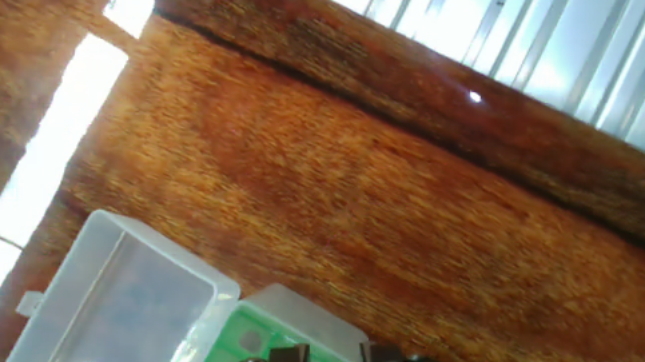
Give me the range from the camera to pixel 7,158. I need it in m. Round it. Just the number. 0.45
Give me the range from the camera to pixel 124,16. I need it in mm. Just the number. 448
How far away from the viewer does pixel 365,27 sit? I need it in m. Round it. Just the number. 0.44
